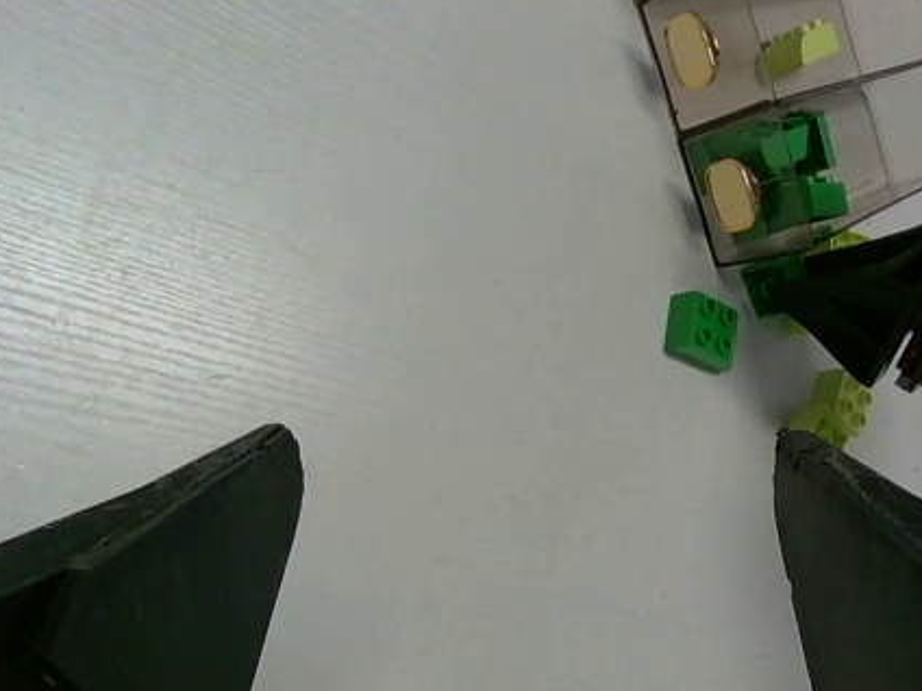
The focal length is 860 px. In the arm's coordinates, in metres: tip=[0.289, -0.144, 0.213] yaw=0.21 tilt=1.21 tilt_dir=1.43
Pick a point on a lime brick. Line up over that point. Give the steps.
Lime brick: pixel (829, 407)
Where the gripper would land: (163, 478)
Offset right in the picture ≈ 0.377 m
Offset up in the picture ≈ 0.056 m
Picture right, in the arm's axes = (cos(yaw), sin(yaw)) = (cos(0.21), sin(0.21)) = (0.978, 0.208)
Picture up, in the arm's axes = (-sin(yaw), cos(yaw)) = (-0.208, 0.978)
Move = offset right × picture right + offset up × picture up = 0.377 × (0.978, 0.208) + 0.056 × (-0.208, 0.978) = (0.357, 0.133) m
Target = tip + move = (0.289, -0.144) + (0.357, 0.133) = (0.646, -0.011) m
Distance to move = √(0.357² + 0.133²) = 0.381 m
Lined up before moving (within 0.02 m)? 0.381 ≥ 0.02, so no
